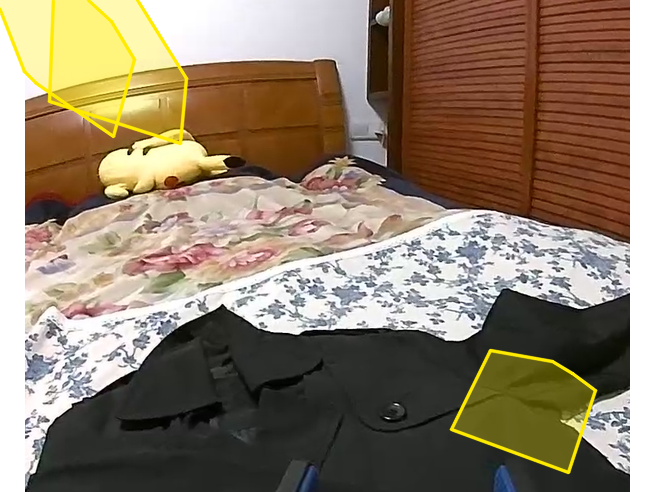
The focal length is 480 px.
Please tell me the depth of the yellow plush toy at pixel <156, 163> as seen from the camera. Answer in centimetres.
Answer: 154.7 cm
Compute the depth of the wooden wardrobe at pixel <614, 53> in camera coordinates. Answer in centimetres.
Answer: 80.5 cm
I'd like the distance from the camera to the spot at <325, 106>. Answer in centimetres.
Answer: 194.0 cm
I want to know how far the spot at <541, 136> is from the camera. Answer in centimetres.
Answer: 104.9 cm
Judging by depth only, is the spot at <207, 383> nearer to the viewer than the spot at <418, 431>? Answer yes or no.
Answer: no
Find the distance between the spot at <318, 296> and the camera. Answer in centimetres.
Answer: 67.4 cm
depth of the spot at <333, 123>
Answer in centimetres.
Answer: 195.4 cm
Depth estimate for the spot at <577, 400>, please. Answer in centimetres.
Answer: 37.6 cm
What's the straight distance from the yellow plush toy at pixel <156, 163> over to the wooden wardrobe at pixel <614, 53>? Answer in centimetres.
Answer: 135.8 cm
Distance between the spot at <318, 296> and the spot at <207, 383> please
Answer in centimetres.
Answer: 26.7 cm
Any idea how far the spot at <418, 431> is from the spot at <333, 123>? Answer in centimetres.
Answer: 173.1 cm
